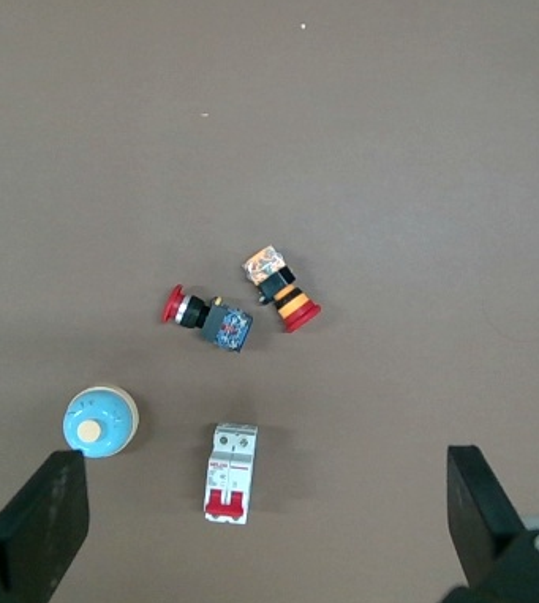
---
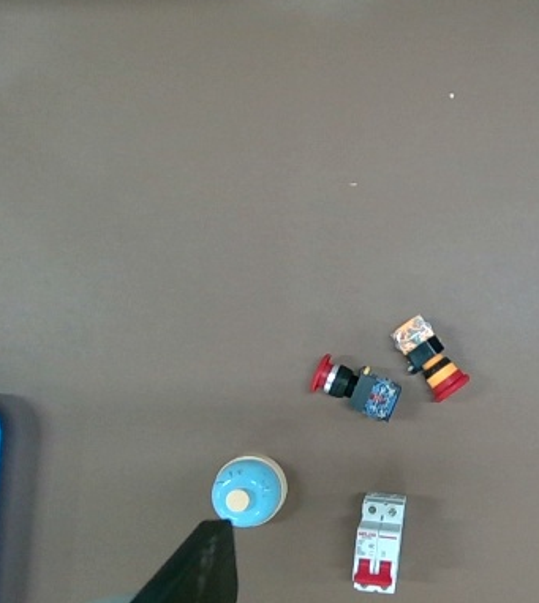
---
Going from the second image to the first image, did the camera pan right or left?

right

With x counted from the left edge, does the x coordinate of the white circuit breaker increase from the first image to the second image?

yes

